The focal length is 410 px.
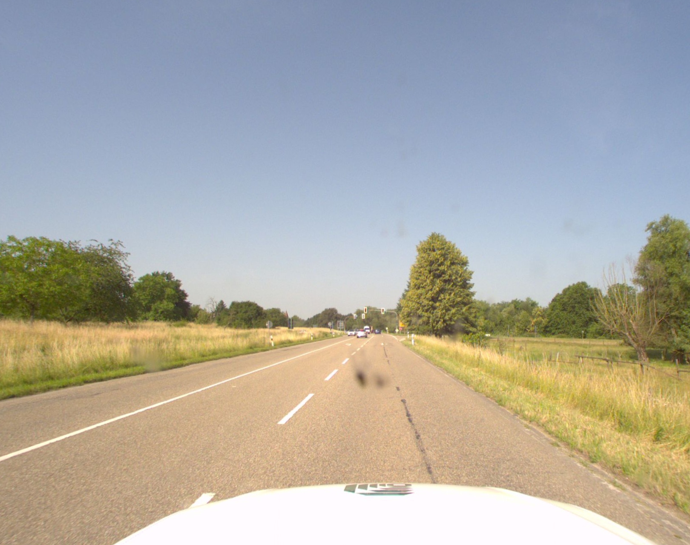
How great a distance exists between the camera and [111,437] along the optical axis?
5822 millimetres

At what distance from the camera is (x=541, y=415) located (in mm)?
6601

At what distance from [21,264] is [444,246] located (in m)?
41.2

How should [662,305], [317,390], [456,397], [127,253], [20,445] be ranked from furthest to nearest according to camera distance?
[127,253] > [662,305] > [317,390] > [456,397] > [20,445]

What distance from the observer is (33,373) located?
1324cm

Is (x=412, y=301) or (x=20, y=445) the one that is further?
(x=412, y=301)

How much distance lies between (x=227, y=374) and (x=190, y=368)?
382cm

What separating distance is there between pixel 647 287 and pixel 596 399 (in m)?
48.3

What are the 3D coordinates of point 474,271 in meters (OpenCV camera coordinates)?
(16.75, -0.01, 52.24)

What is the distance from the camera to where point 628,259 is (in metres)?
47.4

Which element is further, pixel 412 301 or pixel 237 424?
pixel 412 301

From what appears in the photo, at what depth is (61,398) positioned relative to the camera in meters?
9.63

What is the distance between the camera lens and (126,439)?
5.74 meters

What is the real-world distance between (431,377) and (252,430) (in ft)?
24.5

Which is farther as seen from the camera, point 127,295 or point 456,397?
point 127,295

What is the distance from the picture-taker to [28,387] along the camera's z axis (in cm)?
1049

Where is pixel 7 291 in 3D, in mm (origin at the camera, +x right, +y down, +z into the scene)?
(-24356, 1536, 31851)

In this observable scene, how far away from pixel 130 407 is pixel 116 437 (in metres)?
2.39

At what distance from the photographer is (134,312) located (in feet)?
188

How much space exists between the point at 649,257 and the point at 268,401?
59698mm

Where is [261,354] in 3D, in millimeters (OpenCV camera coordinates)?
(-5313, 5307, 26800)

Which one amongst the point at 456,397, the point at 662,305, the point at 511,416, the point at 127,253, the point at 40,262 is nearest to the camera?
the point at 511,416

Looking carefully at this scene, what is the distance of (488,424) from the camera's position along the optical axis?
614 centimetres
